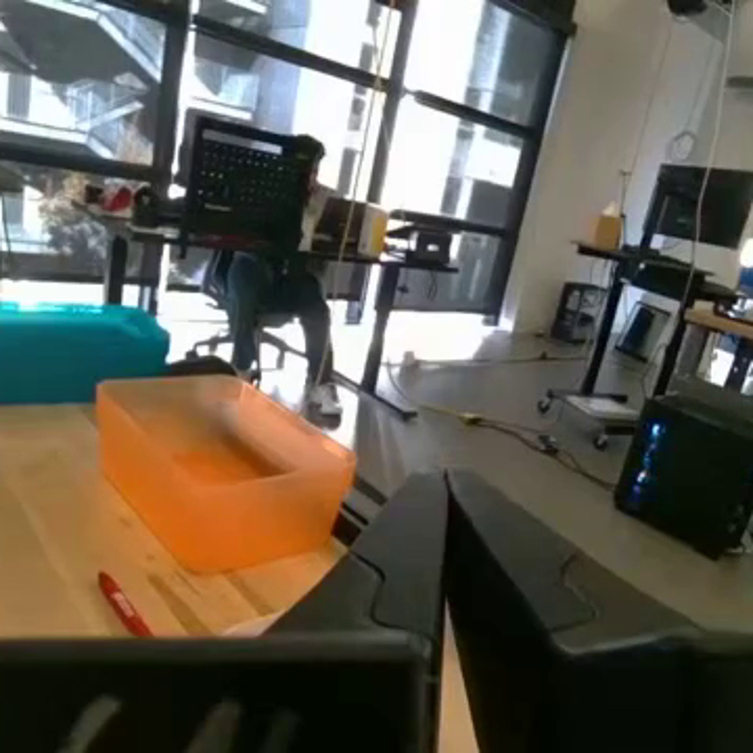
What is the forward (approach-axis) distance from the jaw tips to the red crayon at 113,595? Roughly is fine. Answer in a sentence. Along the gripper's pointing direction, the red crayon at 113,595 lies ahead of the fingertips by 22 cm.
Side offset from my fingertips to the red crayon at 113,595? Roughly is fine. Answer in a sentence. Compared with the fingertips, the red crayon at 113,595 sits off to the side by 17 cm left.
